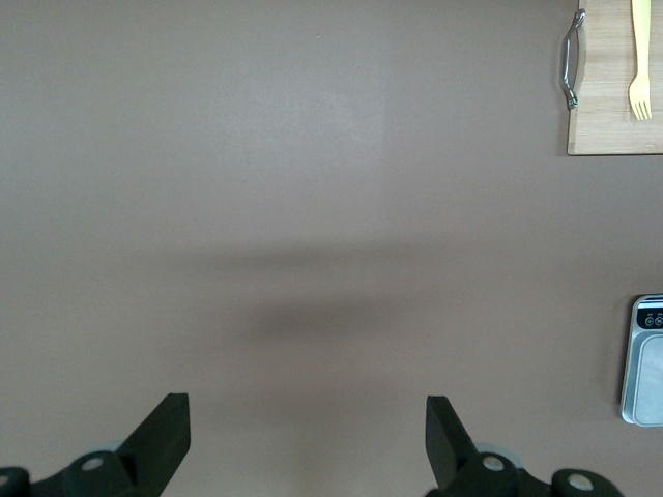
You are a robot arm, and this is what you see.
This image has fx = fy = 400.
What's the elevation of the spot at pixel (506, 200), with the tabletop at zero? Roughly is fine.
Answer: 0 centimeters.
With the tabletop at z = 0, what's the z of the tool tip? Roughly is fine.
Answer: 39 centimeters.
